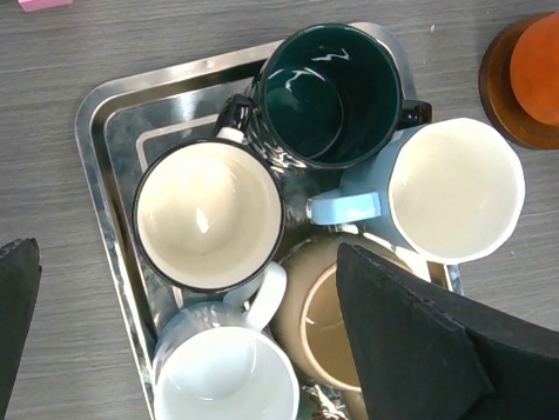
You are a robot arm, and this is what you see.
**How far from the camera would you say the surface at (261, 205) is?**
307 millimetres.

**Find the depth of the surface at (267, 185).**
I'd estimate 300 millimetres.

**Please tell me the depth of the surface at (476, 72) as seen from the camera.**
Depth: 434 millimetres.

